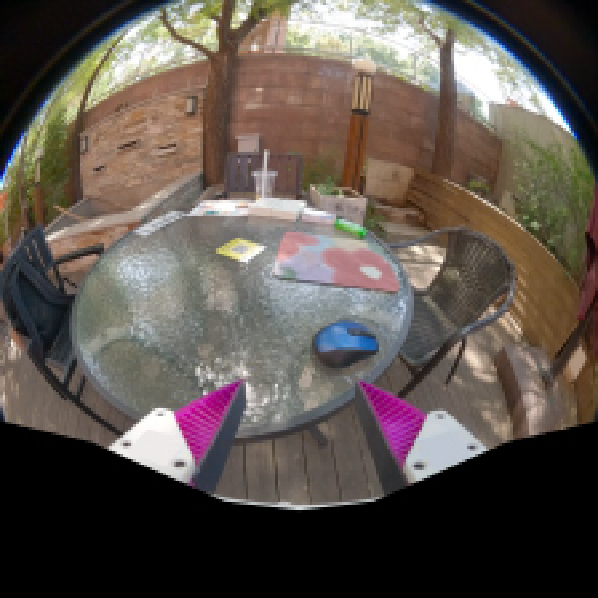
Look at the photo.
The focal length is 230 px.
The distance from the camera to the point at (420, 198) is 3.0 m.
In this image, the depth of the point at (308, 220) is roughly 0.7 m.
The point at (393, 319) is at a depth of 0.4 m.
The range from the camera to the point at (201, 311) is 0.4 m.
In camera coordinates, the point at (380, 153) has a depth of 3.0 m.
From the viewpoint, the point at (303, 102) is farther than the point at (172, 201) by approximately 0.5 m.
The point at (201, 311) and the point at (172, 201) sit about 2.2 m from each other.
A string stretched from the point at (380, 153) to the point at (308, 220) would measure 3.4 m.
